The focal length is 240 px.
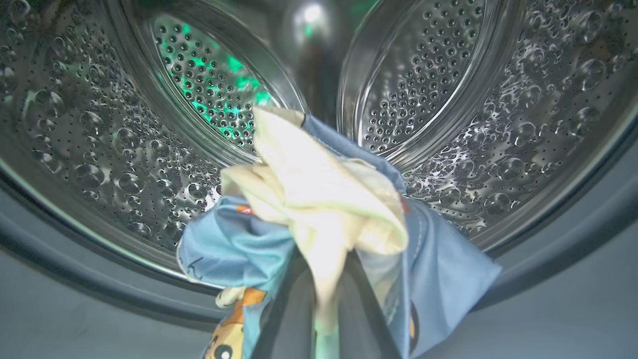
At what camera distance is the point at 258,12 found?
28.8 centimetres

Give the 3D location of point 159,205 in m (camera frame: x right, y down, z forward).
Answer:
(-0.185, 0.016, 0.277)

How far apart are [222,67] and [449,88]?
1.023 feet

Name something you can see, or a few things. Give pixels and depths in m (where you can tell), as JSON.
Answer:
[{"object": "dimpled steel drum", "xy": [99, 150], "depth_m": 0.245}, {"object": "light blue printed garment", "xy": [234, 244]}, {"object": "cream cloth", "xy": [324, 199]}, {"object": "grey gasket", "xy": [75, 259]}]

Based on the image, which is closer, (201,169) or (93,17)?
(93,17)

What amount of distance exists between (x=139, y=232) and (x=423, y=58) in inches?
15.54

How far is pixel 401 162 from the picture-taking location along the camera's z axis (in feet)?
1.197

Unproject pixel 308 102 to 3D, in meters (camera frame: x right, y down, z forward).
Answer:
(-0.016, -0.127, 0.347)

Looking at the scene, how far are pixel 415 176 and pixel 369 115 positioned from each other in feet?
0.367

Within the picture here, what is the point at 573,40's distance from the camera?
0.224 metres

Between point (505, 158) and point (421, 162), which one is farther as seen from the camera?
point (421, 162)

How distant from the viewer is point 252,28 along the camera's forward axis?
299 mm

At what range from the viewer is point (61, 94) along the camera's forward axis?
218mm

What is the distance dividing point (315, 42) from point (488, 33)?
0.700ft

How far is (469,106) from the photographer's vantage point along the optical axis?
0.319m

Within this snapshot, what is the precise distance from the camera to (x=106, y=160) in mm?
248

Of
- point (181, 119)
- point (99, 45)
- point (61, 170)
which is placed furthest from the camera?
point (181, 119)

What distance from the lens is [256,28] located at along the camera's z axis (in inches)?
11.79
